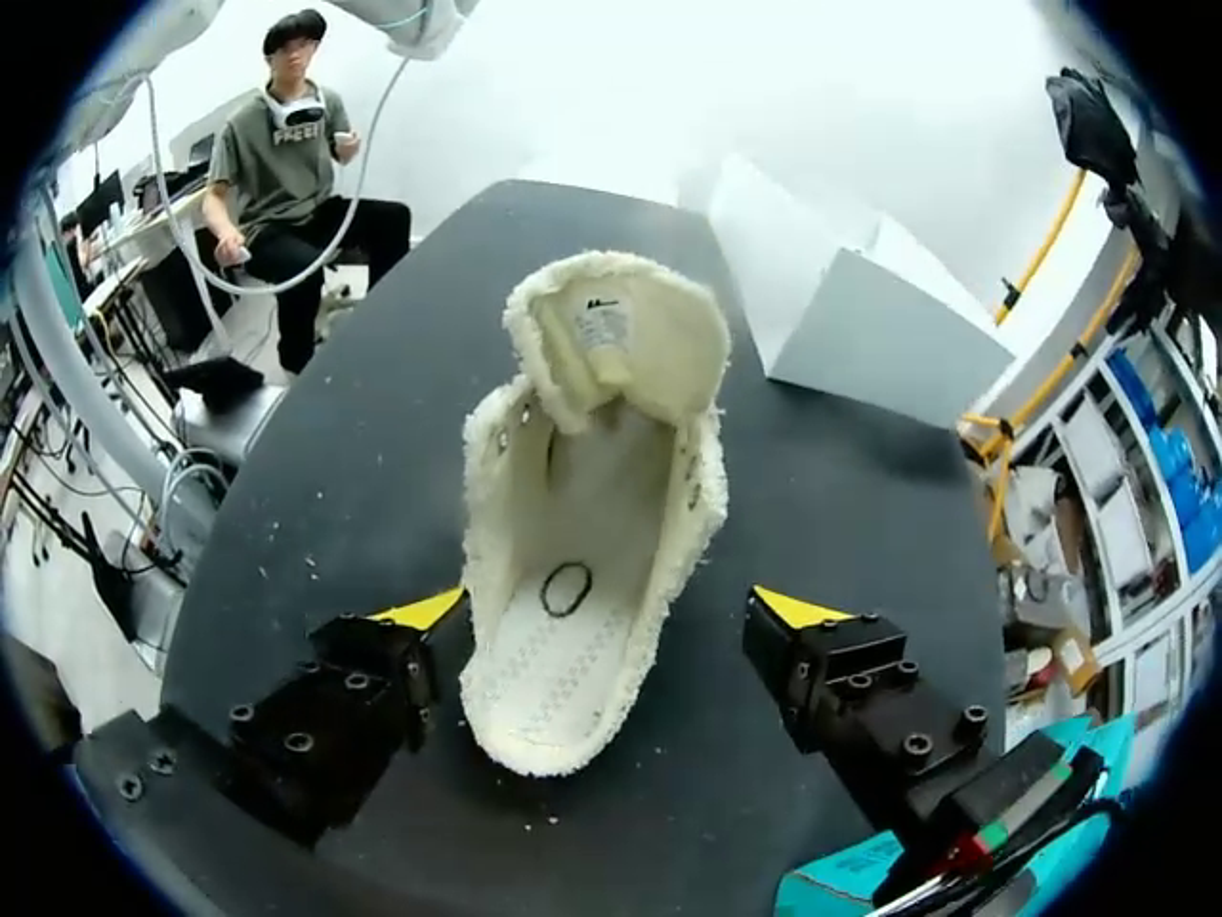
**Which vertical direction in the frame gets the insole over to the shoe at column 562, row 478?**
Up

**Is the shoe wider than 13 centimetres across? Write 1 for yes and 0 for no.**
0

